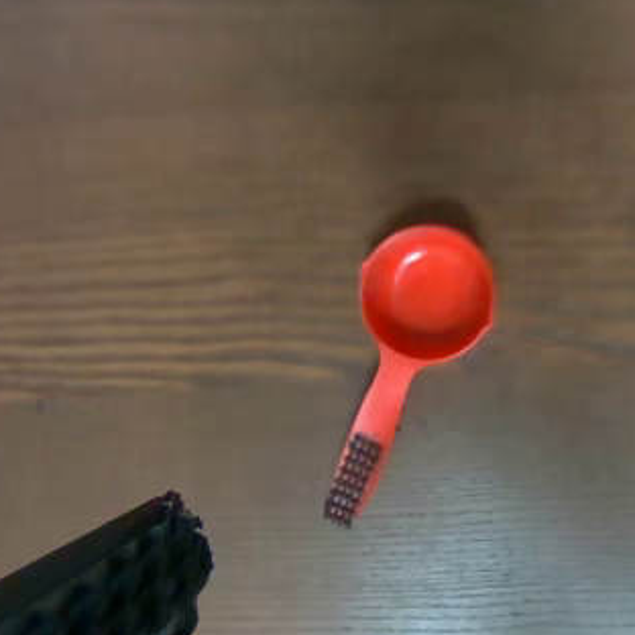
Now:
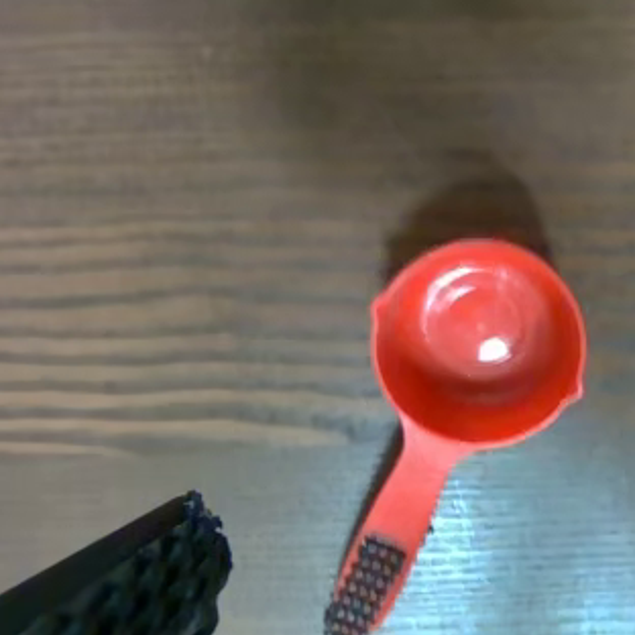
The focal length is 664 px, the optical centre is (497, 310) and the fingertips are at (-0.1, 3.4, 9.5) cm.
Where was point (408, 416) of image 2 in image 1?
[382, 342]
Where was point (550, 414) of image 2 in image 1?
[475, 338]
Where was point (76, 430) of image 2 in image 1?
[162, 369]
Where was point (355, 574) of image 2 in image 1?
[347, 466]
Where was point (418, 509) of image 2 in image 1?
[389, 411]
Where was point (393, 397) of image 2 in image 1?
[373, 330]
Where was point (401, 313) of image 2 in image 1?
[377, 276]
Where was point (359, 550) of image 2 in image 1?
[350, 446]
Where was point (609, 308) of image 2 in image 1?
[521, 284]
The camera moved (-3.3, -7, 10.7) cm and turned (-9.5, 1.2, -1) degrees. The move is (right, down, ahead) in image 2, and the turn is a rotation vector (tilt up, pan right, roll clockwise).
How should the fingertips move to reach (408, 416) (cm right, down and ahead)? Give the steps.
In image 1: (382, 342)
Lens distortion: small
Corrected for the turn = (382, 342) rotated by (9.5, -1.2, 1) degrees = (367, 229)
Shift in y = 229 − 416 = -187 px
Pixels from centre = 229 − 310 = -81 px
Depth = (focal length × move down − pixels from centre × move ahead) ÷ shift = (664 × (-7) − (-81) × 10.7) ÷ (-187) = (-4648 − (-866.7)) ÷ (-187) = -3781.3 ÷ (-187) = 20.2 cm
Right of the camera = (x − centre x) × depth ÷ focal length = (408 − 497) × 20.2 ÷ 664 = -2.7 cm
Down from the camera = (y − centre y) × depth ÷ focal length = (416 − 310) × 20.2 ÷ 664 = 3.2 cm
From the fingertips = (right, down, depth) − fingertips = (-2.7, 3.2, 20.2) − (-0.1, 3.4, 9.5) = (-2.6, -0.2, 10.7) cm
If I closed now, would that point be between the fingertips? no
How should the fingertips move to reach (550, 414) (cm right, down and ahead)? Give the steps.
In image 1: (475, 338)
Lens distortion: small
Corrected for the turn = (475, 338) rotated by (9.5, -1.2, 1) degrees = (461, 227)
Shift in y = 227 − 414 = -187 px
Pixels from centre = 227 − 310 = -83 px
Depth = (focal length × move down − pixels from centre × move ahead) ÷ shift = (664 × (-7) − (-83) × 10.7) ÷ (-187) = (-4648 − (-888.1)) ÷ (-187) = -3759.9 ÷ (-187) = 20.1 cm
Right of the camera = (x − centre x) × depth ÷ focal length = (550 − 497) × 20.1 ÷ 664 = 1.6 cm
Down from the camera = (y − centre y) × depth ÷ focal length = (414 − 310) × 20.1 ÷ 664 = 3.1 cm
From the fingertips = (right, down, depth) − fingertips = (1.6, 3.1, 20.1) − (-0.1, 3.4, 9.5) = (1.7, -0.3, 10.6) cm
If I closed now, would that point be between the fingertips? no
